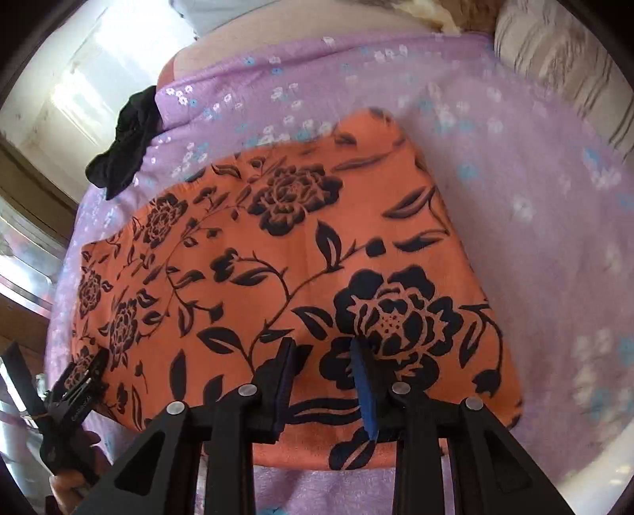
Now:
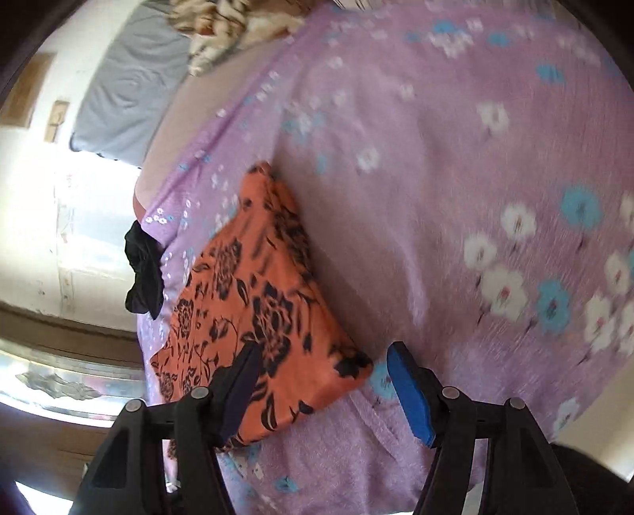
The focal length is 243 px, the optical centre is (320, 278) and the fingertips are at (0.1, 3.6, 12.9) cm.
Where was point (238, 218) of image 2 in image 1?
[324, 147]
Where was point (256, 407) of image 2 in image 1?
[320, 432]
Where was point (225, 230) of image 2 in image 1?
[292, 149]
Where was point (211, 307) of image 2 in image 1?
[228, 229]
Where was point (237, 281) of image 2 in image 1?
[320, 226]
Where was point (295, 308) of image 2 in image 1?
[465, 328]
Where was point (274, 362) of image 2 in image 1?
[409, 388]
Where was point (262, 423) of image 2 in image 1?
[330, 457]
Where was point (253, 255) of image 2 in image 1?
[387, 214]
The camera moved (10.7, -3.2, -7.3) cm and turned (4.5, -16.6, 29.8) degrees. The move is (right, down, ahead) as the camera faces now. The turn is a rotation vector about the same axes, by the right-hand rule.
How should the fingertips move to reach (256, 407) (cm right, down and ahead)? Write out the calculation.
Match in image 1: (320, 432)
Lens distortion: too large to triangulate
Depth by eye ≈ 15.0 cm
Right of the camera ≈ -4.5 cm
Down from the camera ≈ 9.1 cm
From the fingertips = (right, down, depth) - fingertips = (-4.5, 9.1, 15.0) - (0.1, 3.6, 12.9) = (-4.6, 5.5, 2.1) cm
Between the fingers? no
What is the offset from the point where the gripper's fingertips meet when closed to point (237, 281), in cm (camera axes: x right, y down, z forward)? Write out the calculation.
Match in image 1: (320, 226)
Lens distortion: small
Without the rotation = (320, 226) rotated by (-4.5, 16.6, -29.8) degrees = (367, 233)
Shift in x = 367 - 237 = 130 px
Pixels from centre = 367 - 320 = 47 px
Depth = (focal length * move right - pixels from centre * move ahead) / shift = (243 * 10.7 - 47 * (-7.3)) / 130 = (2600.1 - (-343.1)) / 130 = 2943.2 / 130 = 22.6 cm
Right of the camera ≈ -8.0 cm
Down from the camera ≈ 0.3 cm
From the fingertips = (right, down, depth) - fingertips = (-8.0, 0.3, 22.6) - (0.1, 3.6, 12.9) = (-8.1, -3.3, 9.7) cm
Between the fingers? no
